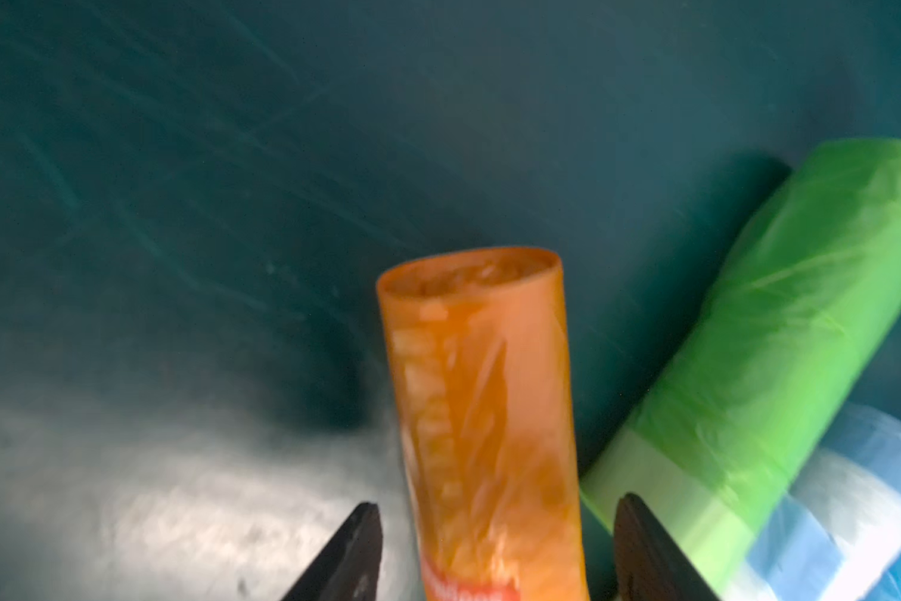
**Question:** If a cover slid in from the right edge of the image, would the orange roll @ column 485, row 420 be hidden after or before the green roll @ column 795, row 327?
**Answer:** after

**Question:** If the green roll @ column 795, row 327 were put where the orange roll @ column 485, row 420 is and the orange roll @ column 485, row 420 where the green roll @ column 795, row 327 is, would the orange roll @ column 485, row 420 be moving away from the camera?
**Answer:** yes

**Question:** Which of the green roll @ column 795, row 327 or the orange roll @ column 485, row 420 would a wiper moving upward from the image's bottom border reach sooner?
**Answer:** the orange roll

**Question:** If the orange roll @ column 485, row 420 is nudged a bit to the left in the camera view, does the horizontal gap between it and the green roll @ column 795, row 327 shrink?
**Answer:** no

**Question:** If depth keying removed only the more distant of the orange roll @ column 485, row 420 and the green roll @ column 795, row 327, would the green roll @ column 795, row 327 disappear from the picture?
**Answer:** yes

